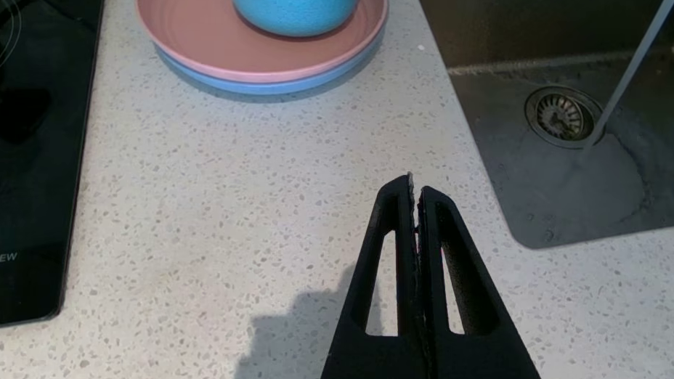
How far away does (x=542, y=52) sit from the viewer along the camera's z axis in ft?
2.251

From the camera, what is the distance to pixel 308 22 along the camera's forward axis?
358 millimetres

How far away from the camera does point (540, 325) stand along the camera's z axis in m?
0.250

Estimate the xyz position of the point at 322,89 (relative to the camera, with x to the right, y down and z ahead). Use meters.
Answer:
(-0.009, -0.072, 0.351)

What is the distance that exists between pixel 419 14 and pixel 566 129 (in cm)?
33.2

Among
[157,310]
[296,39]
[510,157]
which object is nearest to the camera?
[157,310]

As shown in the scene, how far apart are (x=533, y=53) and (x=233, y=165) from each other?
21.44 inches

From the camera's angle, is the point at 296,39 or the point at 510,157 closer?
the point at 296,39

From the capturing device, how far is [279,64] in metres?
0.362

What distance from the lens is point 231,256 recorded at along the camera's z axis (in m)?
0.273

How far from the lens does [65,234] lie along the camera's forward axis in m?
0.278

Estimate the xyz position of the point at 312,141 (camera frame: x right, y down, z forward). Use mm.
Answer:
(-15, -32, 323)

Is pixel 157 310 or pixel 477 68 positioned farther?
pixel 477 68

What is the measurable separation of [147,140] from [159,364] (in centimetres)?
14.9

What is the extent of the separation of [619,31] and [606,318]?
581mm

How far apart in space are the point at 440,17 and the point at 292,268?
1.550ft

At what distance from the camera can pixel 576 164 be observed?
0.592 metres

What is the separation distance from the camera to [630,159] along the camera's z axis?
23.44 inches

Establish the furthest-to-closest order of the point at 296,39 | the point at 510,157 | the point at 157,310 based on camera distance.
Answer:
the point at 510,157
the point at 296,39
the point at 157,310

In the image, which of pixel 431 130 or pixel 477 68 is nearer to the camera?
pixel 431 130

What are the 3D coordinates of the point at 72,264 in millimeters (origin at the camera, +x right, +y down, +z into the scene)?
(-146, 42, 270)

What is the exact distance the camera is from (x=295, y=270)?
26.8cm

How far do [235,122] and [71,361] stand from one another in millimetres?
172
